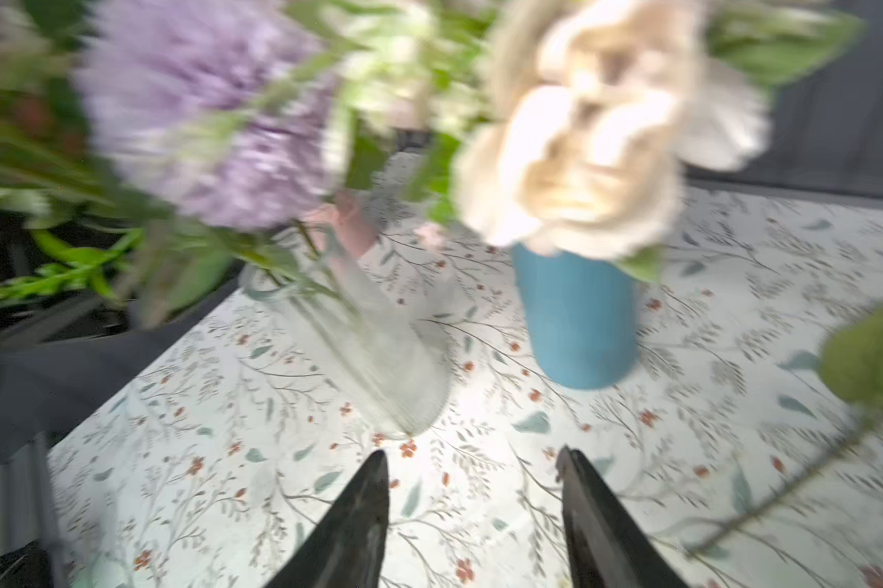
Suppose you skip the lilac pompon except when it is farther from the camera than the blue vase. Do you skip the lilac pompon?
yes
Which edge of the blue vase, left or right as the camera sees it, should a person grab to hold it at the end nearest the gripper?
left
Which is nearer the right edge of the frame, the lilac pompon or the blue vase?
the blue vase
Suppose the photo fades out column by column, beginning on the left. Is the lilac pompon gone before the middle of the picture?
yes
